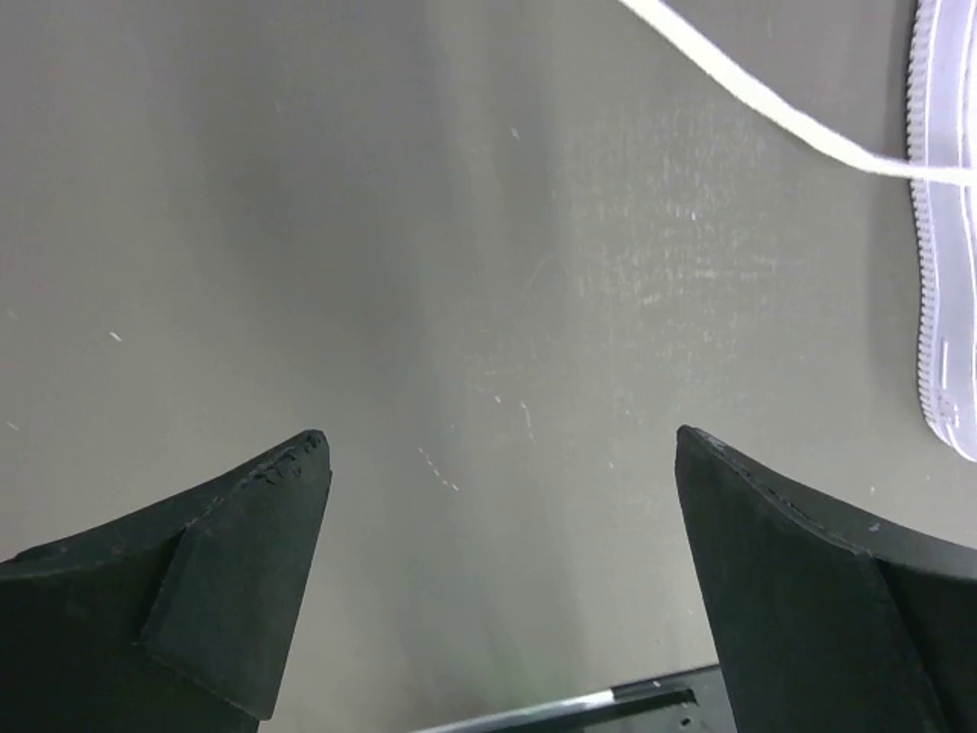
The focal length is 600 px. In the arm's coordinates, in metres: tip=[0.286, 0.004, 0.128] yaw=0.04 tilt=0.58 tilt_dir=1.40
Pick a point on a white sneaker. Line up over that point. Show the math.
White sneaker: pixel (944, 52)
Spot straight below the gripper: (466, 332)
Gap right in the picture ≈ 0.184 m
Gap up in the picture ≈ 0.109 m
Picture right, in the arm's axes = (cos(yaw), sin(yaw)) = (cos(0.04), sin(0.04)) = (0.999, 0.040)
Picture up, in the arm's axes = (-sin(yaw), cos(yaw)) = (-0.040, 0.999)
Move = gap right · picture right + gap up · picture up = 0.184 · (0.999, 0.040) + 0.109 · (-0.040, 0.999) = (0.179, 0.116) m
Target = tip + move = (0.286, 0.004) + (0.179, 0.116) = (0.465, 0.120) m
Distance to move = √(0.179² + 0.116²) = 0.213 m
Lined up before the move (within 0.02 m)? 0.213 ≥ 0.02, so no
